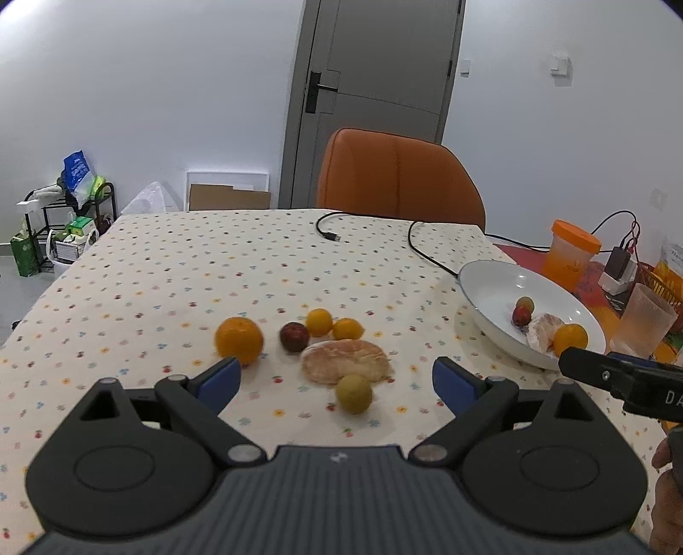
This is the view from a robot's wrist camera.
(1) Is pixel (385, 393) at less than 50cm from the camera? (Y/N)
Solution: Y
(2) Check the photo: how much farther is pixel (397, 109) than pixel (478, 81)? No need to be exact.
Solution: by 28cm
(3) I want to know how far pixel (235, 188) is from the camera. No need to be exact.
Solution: About 155cm from the camera.
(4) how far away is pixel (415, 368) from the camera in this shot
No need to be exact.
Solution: Somewhere near 26cm.
